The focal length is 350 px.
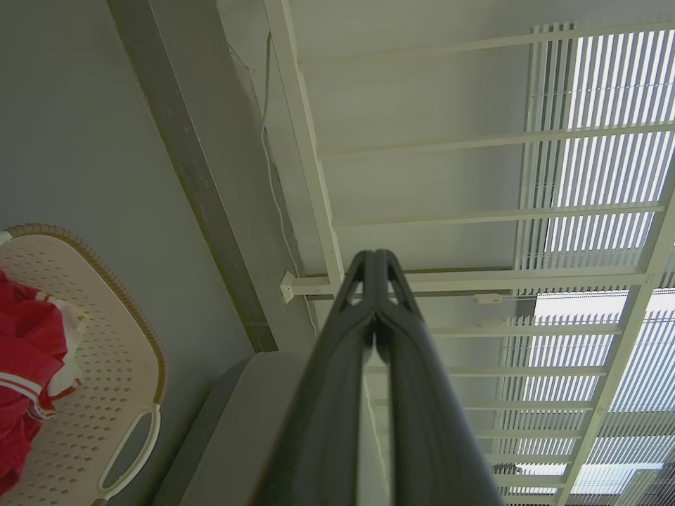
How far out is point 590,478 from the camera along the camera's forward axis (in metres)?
1.519

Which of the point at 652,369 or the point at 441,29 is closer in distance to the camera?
the point at 441,29

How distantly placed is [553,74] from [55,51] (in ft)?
2.944

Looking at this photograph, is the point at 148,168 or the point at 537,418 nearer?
the point at 148,168

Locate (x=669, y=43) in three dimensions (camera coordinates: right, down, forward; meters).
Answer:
(0.676, -0.428, 0.604)

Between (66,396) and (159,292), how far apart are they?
0.722ft

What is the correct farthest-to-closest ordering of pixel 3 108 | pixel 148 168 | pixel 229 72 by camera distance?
pixel 229 72, pixel 148 168, pixel 3 108

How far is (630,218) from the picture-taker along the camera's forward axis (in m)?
0.802

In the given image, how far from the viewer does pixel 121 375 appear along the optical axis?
0.469m

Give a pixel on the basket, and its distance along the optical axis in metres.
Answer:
[124, 337], 0.452 metres

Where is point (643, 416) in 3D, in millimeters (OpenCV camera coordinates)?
(1220, 658, 1255)

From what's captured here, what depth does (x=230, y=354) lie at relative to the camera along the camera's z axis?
2.831 ft

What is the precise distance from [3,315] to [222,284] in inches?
19.09

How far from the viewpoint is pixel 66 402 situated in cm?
46.0

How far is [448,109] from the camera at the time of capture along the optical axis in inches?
32.55

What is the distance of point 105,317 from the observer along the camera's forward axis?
1.426 feet

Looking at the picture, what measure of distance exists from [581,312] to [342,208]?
2.598ft

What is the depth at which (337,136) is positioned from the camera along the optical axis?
2.975ft
